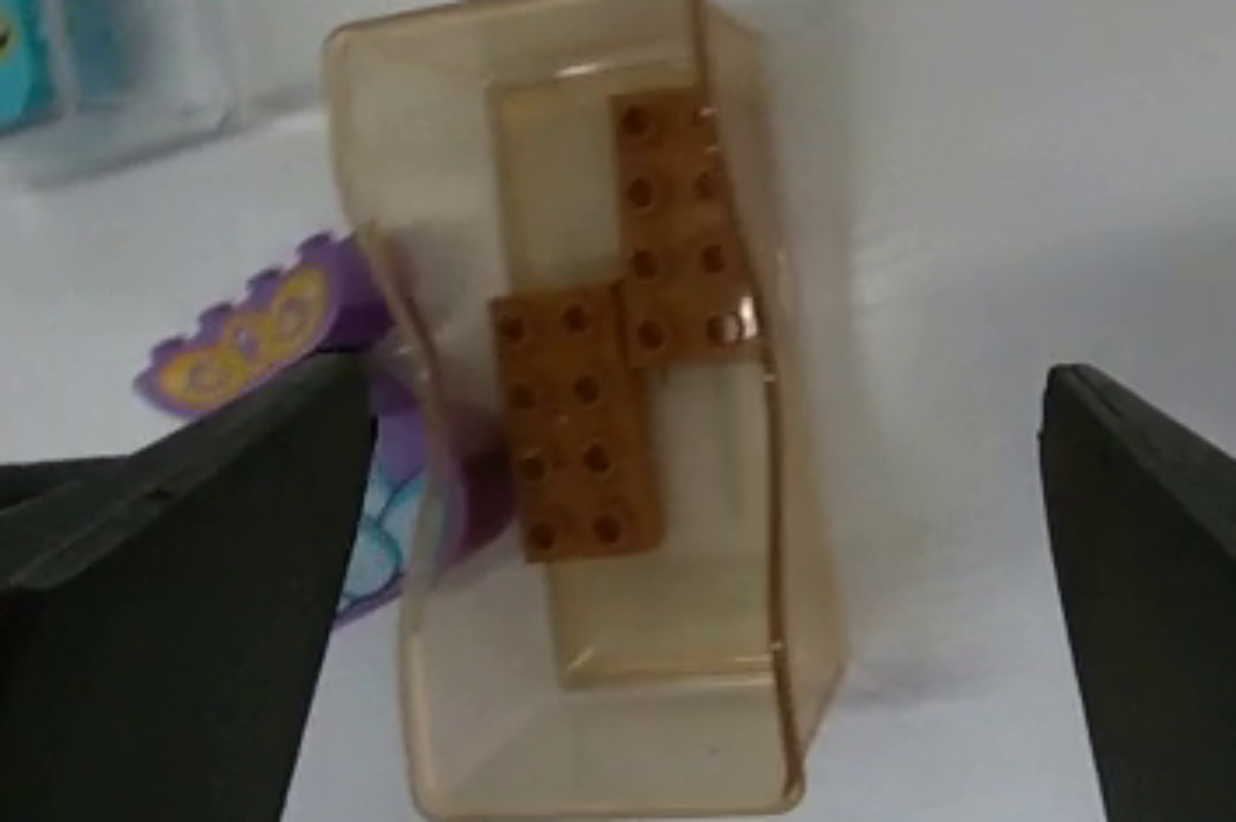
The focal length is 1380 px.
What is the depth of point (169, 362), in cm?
32.2
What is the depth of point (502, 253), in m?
0.335
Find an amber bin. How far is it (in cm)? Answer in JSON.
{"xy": [646, 683], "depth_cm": 32.4}
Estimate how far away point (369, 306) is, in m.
0.323
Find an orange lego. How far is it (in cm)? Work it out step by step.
Position in the image: (575, 428)
Edges: (557, 293), (596, 553)
Apparent size = √((596 - 557)² + (553 - 293)²) = 263 px
True size ≈ 6.0 cm
Depth = focal length · true size / apparent size = 1380 · 6.0 / 263 = 31.5 cm
